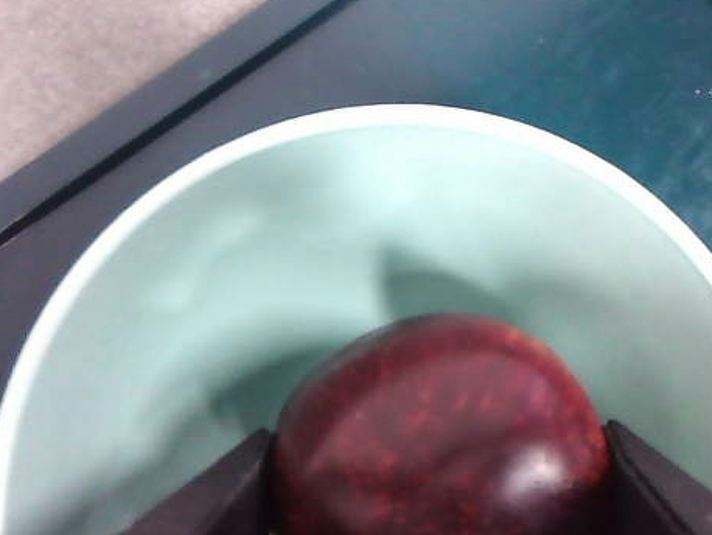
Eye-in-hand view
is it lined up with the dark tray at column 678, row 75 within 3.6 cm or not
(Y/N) N
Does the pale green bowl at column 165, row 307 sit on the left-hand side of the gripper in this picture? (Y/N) Y
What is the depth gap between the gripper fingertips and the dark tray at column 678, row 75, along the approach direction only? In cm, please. 8.8 cm
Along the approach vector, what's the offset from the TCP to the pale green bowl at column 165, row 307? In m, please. 0.015 m
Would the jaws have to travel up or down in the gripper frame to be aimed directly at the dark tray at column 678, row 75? up
